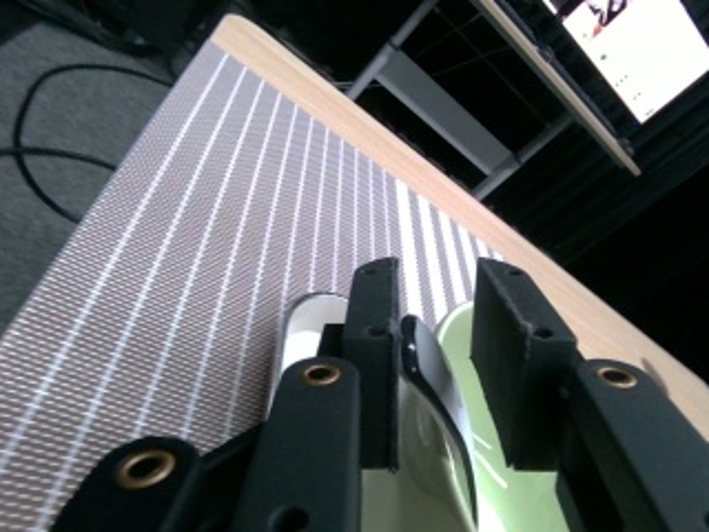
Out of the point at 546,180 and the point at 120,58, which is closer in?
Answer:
the point at 120,58
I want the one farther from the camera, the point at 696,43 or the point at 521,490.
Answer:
the point at 696,43
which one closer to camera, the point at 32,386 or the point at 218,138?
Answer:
the point at 32,386
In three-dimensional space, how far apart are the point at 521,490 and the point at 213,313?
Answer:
13.6 cm
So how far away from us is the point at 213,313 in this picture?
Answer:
18.0 cm
